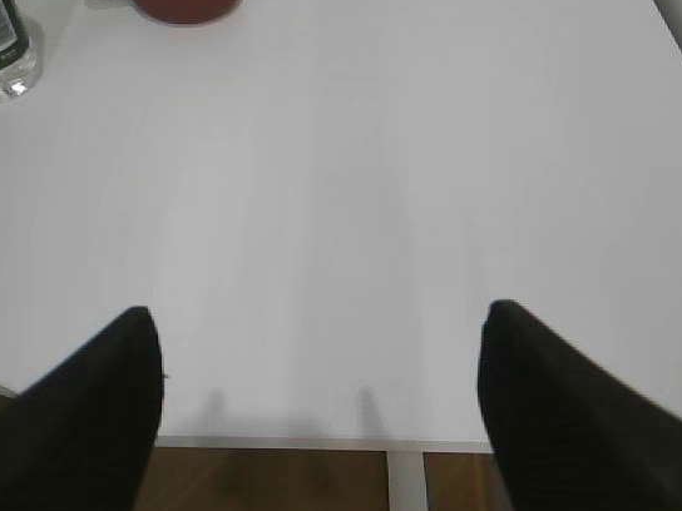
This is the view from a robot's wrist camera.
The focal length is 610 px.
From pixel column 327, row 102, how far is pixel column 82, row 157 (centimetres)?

14.6

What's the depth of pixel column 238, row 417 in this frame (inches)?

10.7

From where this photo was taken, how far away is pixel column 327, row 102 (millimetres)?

372

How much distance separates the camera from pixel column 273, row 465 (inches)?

10.4

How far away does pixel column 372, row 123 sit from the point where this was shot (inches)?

14.3

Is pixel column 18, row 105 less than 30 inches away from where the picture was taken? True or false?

True

